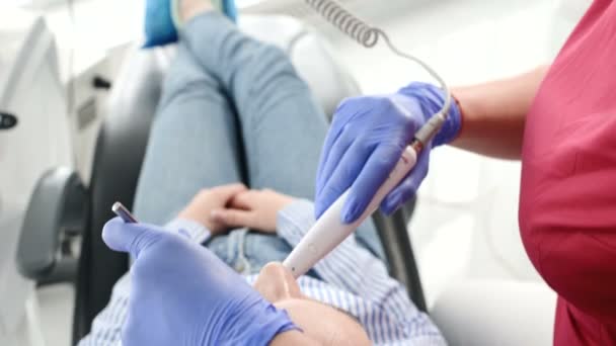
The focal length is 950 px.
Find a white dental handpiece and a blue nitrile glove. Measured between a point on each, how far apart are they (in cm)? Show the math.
White dental handpiece: at (333, 219), depth ≈ 86.2 cm
Blue nitrile glove: at (378, 147), depth ≈ 90.8 cm
Offset across the image ≈ 8.0 cm
Depth offset = 90.8 - 86.2 = 4.6 cm
Straight-line distance = √(offset across the image² + depth offset²) = √(8.0² + 4.6²) = 9.2 cm
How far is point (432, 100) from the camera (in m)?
1.01
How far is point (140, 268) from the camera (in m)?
0.77
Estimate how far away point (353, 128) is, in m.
0.95
